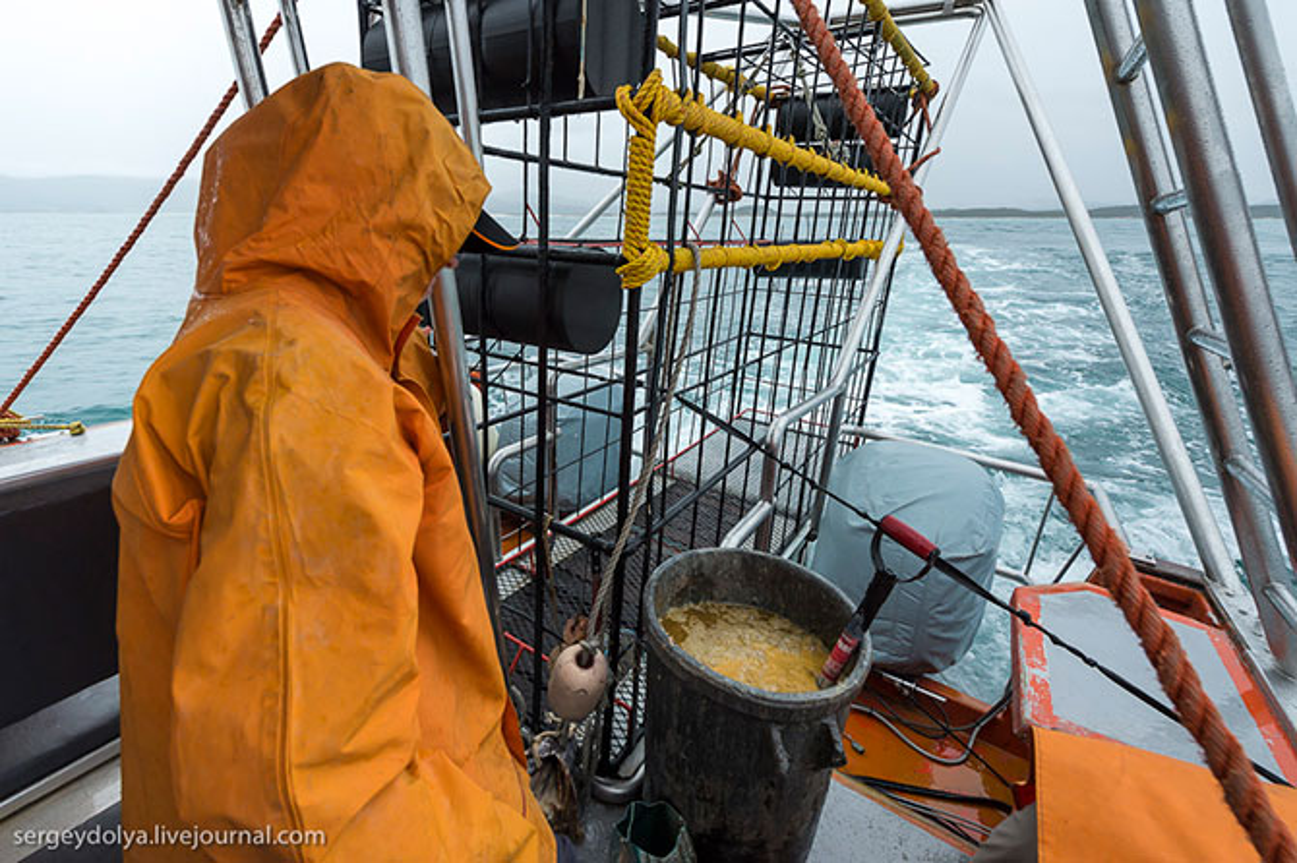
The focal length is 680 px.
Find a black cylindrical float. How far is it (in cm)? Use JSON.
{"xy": [521, 304], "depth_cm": 119.8}
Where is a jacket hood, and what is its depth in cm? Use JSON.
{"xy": [335, 200], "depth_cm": 76.0}
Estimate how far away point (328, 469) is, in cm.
68.5
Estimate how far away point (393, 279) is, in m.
0.798
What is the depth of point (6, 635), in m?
1.141
